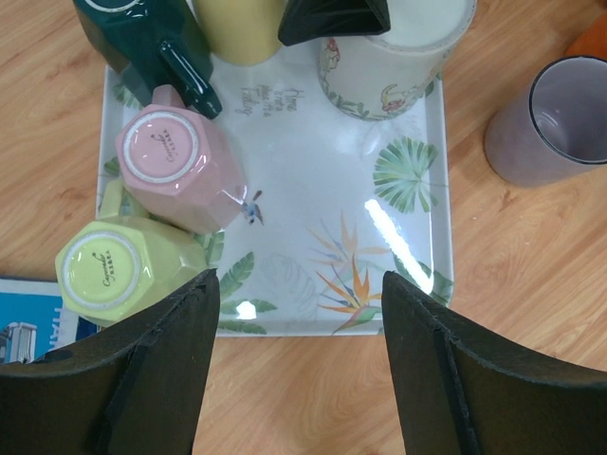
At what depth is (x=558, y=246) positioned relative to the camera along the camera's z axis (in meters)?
0.378

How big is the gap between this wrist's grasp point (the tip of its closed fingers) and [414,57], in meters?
0.210

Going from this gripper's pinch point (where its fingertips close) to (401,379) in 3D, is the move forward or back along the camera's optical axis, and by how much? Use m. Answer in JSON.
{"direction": "back", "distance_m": 0.029}

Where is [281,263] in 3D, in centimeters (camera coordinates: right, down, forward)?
(-2.0, 3.2, 36.3)

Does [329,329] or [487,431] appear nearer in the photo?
[487,431]

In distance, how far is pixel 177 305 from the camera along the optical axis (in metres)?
0.104

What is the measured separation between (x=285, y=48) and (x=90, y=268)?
0.268 m

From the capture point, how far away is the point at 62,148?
378mm

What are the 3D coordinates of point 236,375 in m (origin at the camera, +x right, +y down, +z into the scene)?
(-0.058, 0.128, 0.351)

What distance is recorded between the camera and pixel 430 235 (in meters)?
0.372

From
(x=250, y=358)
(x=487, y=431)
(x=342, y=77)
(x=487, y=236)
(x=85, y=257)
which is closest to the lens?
(x=487, y=431)

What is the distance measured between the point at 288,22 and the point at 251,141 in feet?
0.433

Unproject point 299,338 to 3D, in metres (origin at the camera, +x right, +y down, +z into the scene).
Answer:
(-0.004, 0.098, 0.358)

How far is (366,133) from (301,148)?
0.207 ft

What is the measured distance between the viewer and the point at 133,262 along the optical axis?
0.249 metres

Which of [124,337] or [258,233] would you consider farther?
[258,233]

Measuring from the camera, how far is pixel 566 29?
1.360ft

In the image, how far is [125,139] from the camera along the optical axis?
260mm

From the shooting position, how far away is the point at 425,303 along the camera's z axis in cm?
11.0

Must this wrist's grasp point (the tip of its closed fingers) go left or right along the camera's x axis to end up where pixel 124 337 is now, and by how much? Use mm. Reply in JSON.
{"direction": "left", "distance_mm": 36}

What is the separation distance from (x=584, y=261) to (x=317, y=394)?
0.275 m

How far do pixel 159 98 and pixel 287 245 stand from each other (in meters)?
0.158

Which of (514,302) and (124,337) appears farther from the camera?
(514,302)

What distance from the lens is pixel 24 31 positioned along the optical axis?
39.5cm

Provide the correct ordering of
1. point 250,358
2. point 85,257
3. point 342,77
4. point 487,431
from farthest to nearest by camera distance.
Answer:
point 250,358 > point 342,77 > point 85,257 > point 487,431

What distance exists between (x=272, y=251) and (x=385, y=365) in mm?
140

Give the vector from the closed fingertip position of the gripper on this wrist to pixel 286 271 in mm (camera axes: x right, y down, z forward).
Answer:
(-13, 20, 213)
